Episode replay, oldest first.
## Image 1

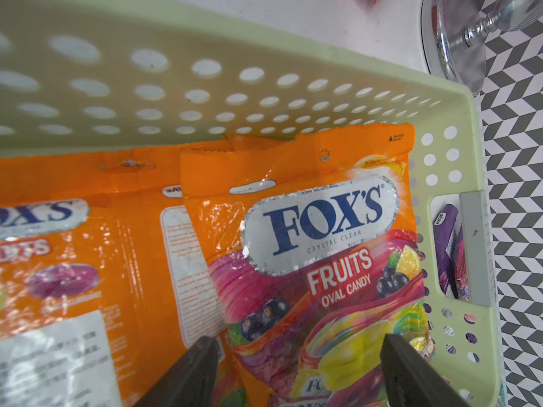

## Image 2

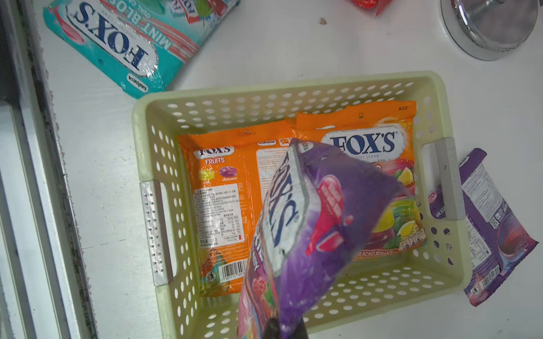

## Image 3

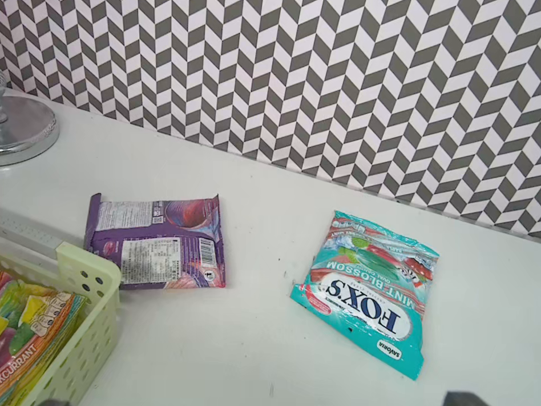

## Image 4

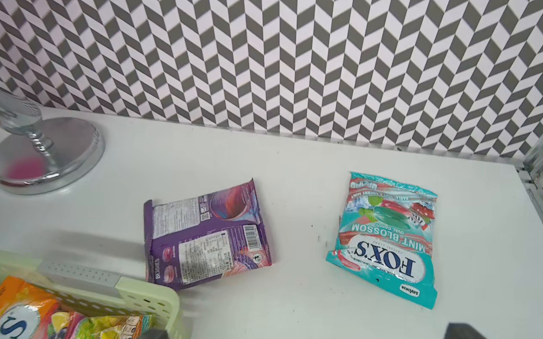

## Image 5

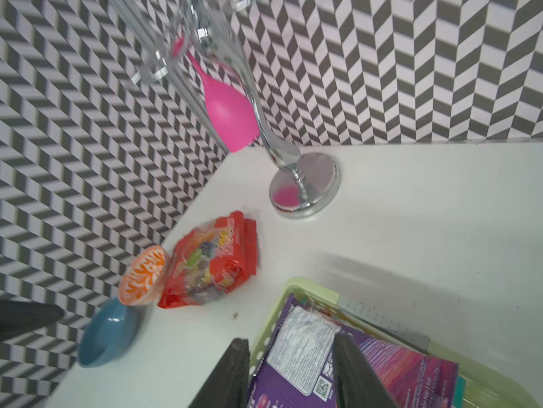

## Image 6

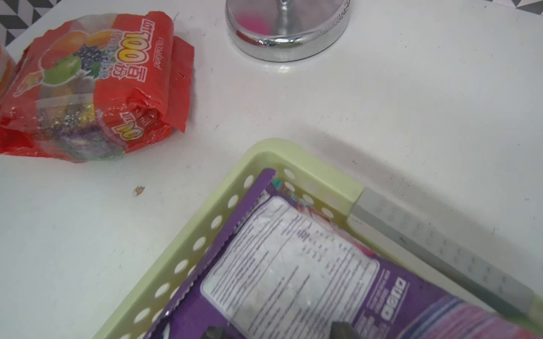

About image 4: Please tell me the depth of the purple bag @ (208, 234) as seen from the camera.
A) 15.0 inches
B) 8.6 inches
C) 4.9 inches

A

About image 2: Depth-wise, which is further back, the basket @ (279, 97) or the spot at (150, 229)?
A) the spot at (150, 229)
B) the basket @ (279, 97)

B

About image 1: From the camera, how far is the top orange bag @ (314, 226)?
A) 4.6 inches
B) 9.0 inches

A

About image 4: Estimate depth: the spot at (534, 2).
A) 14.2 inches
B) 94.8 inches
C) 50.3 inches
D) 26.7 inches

A

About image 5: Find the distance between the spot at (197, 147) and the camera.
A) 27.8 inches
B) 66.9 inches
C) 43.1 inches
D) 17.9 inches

A

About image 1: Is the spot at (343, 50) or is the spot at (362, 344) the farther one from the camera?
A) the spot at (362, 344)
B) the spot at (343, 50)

A

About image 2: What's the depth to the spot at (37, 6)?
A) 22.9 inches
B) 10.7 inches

B

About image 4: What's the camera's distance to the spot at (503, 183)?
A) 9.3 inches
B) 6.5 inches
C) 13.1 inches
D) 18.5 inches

D

